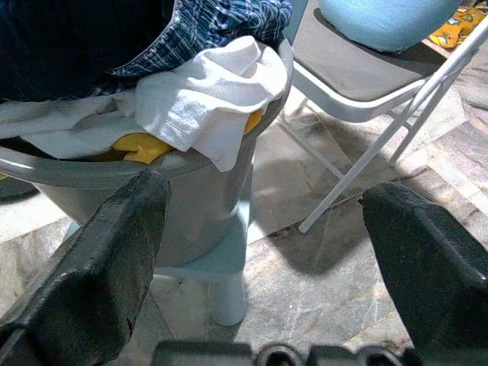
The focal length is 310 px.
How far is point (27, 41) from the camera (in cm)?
16.2
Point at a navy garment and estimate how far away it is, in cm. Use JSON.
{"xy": [59, 43], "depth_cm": 16.9}
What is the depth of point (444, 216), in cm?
7.5
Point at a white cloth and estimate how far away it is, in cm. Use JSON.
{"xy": [197, 106], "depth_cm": 19.4}
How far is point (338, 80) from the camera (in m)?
0.57
